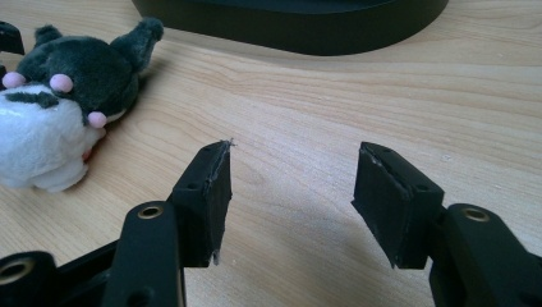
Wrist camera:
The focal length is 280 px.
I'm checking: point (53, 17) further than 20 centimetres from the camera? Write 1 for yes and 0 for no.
1
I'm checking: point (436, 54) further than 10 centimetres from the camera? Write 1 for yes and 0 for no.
1
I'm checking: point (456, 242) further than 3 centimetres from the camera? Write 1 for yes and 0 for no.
1
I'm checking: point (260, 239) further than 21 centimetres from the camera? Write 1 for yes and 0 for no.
0
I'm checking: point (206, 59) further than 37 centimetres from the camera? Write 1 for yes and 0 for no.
0
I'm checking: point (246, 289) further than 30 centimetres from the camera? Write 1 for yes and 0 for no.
0
